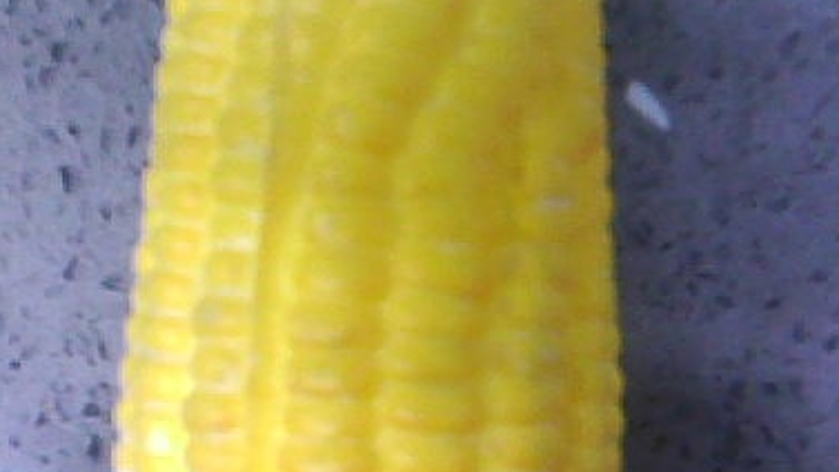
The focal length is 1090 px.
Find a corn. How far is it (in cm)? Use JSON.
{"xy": [370, 444], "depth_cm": 9.3}
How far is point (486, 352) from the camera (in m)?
0.096
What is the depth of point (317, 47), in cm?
9.7
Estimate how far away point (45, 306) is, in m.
0.138
